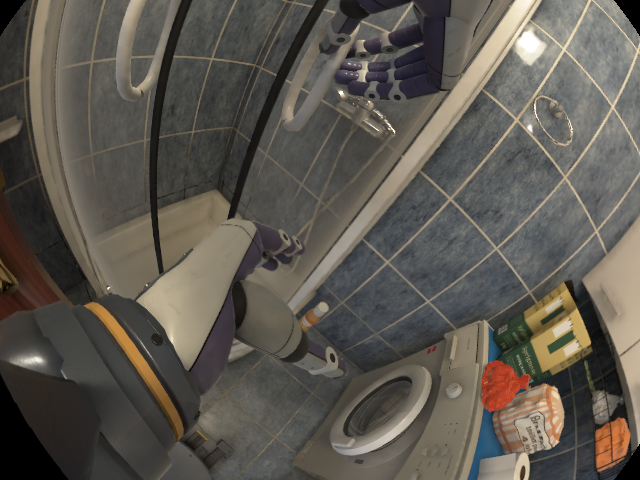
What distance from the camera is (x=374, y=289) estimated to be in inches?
36.43

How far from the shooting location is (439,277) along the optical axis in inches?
29.29

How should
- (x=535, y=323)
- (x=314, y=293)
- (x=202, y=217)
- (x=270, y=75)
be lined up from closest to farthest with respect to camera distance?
1. (x=535, y=323)
2. (x=270, y=75)
3. (x=314, y=293)
4. (x=202, y=217)

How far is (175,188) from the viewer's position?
38.63 inches

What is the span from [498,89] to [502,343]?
2.559 feet

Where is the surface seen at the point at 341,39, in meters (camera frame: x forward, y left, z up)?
(0.126, -0.016, 0.152)

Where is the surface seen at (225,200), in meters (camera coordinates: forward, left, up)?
(1.236, 0.548, 0.229)

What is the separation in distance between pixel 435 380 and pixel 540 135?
31.93 inches

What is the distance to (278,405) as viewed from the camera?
2.893 ft

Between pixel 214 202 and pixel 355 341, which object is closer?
pixel 355 341

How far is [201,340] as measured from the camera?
0.064 meters

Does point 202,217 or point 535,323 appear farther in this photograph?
point 202,217

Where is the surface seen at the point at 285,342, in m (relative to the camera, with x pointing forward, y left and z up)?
(0.104, 0.017, -0.050)

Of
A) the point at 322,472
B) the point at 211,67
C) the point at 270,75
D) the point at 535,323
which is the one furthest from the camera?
the point at 270,75

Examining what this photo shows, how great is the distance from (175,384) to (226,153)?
1.256 metres

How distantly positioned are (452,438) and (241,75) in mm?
1422

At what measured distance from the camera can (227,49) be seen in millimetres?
623

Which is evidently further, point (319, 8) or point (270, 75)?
point (270, 75)

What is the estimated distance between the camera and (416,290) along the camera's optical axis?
81.8 cm

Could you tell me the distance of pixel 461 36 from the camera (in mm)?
61

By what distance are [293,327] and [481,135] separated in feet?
2.322

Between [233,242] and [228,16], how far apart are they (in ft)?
3.097

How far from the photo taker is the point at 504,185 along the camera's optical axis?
51.1cm
